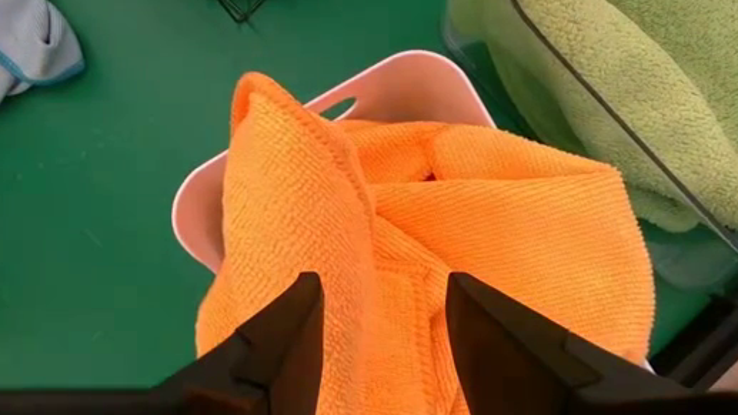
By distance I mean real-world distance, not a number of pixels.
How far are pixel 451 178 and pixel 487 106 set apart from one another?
11.4cm

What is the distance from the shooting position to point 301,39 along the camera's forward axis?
0.931 feet

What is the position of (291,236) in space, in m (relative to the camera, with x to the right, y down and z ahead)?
(-0.022, 0.008, 0.129)

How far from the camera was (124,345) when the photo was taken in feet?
0.84

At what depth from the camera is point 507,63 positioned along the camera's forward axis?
10.01 inches

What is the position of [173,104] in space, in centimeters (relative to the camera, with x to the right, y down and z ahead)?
(-11.7, -6.1, 27.4)

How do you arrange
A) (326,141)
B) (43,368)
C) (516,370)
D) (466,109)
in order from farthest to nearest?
(43,368), (466,109), (326,141), (516,370)

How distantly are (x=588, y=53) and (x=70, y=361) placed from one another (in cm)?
31.1

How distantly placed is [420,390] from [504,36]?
0.561 feet

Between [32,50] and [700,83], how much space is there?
14.45 inches

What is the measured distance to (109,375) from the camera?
0.25m

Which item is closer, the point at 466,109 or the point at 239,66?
the point at 466,109

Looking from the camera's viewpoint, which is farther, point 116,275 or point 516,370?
point 116,275

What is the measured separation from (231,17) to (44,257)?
0.592ft

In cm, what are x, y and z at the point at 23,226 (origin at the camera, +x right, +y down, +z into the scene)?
(-20.3, 1.1, 26.0)

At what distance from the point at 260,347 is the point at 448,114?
6.63 inches

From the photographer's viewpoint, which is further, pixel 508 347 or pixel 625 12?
pixel 625 12

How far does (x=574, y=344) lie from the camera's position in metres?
0.07

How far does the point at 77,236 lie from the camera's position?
0.26 meters

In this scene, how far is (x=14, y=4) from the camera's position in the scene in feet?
0.81

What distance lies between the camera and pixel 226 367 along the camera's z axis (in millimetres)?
64

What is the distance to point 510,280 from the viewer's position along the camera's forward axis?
16.9 centimetres

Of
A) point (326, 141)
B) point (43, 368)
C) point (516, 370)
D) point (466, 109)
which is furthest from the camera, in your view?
point (43, 368)
